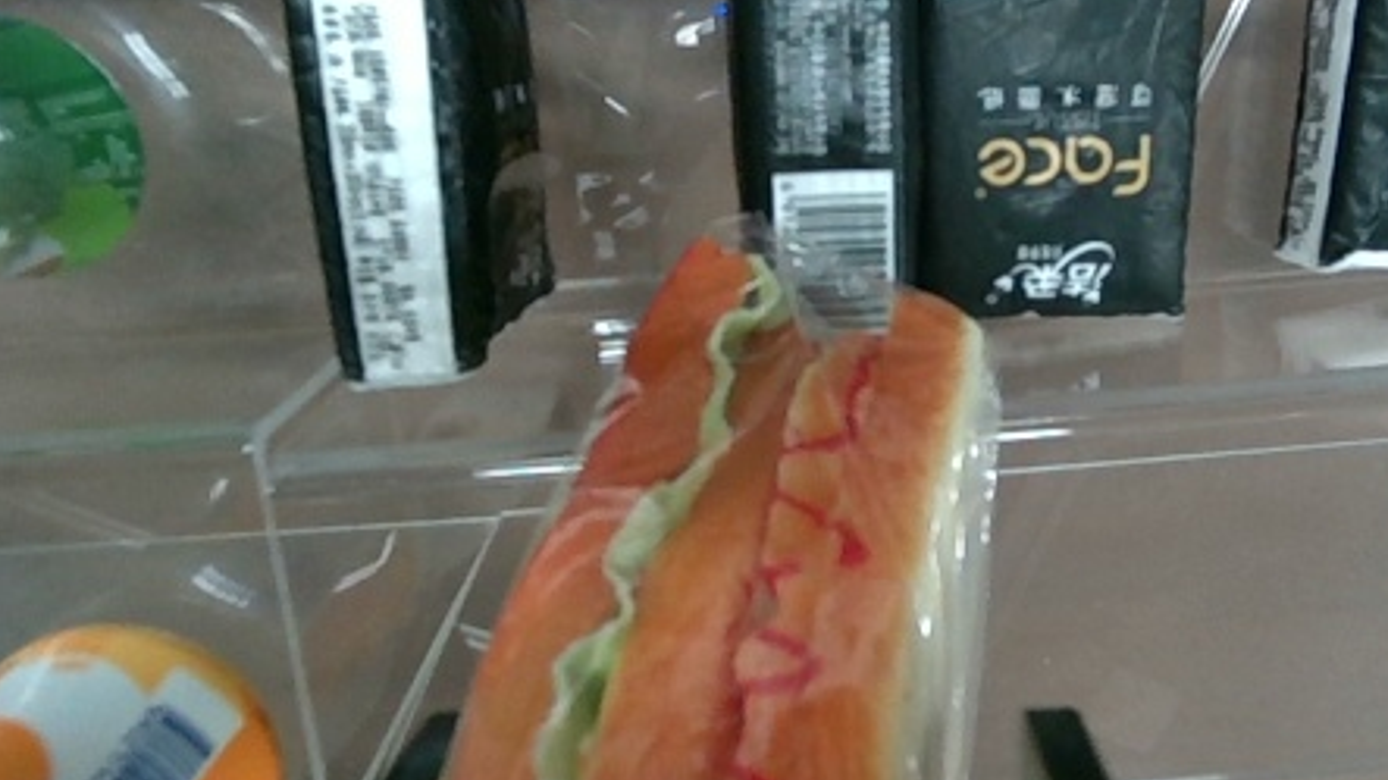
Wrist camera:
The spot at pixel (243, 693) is 0.145 m above the shelf.
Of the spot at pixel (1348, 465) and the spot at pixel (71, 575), the spot at pixel (1348, 465) is lower.
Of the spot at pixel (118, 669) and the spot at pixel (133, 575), the spot at pixel (118, 669) is higher.
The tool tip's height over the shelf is 0.193 m.
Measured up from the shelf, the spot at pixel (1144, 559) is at 0.000 m.
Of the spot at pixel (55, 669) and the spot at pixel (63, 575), the spot at pixel (55, 669) is higher.
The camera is 0.331 m above the shelf.
